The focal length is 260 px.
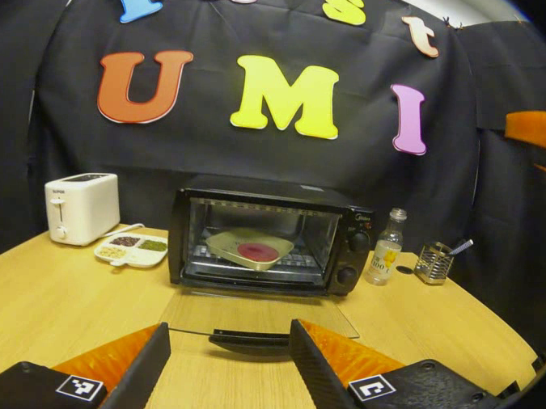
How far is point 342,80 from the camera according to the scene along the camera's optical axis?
763mm

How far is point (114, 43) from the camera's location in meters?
0.59

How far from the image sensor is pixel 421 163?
826mm

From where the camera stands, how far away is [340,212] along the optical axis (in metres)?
0.41

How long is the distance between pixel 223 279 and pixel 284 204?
0.18m

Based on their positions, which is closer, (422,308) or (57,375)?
(57,375)

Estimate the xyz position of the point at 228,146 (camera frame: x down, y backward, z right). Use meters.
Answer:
(-0.193, -0.732, -0.126)

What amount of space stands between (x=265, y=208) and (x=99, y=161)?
2.020 ft

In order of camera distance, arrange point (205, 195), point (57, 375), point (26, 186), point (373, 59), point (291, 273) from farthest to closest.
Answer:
point (373, 59) → point (26, 186) → point (291, 273) → point (205, 195) → point (57, 375)

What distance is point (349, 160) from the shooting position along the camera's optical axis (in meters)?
0.80

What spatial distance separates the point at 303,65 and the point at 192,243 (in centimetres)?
72.1

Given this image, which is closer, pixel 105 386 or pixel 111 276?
pixel 105 386

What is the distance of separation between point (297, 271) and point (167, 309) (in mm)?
235

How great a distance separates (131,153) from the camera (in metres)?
0.68

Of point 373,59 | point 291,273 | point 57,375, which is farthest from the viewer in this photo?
point 373,59

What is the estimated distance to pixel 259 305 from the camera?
1.304ft

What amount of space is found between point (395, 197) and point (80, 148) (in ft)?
3.53

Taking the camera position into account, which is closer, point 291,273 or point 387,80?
point 291,273

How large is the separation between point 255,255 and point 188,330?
0.20 m

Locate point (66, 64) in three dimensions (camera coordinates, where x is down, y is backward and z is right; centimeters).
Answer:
(-55.8, -52.7, -65.1)

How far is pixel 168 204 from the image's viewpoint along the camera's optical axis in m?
0.73

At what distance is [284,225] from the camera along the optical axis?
24.50 inches

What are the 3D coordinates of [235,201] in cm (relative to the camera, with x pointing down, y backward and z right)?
(-0.5, -38.1, -5.5)
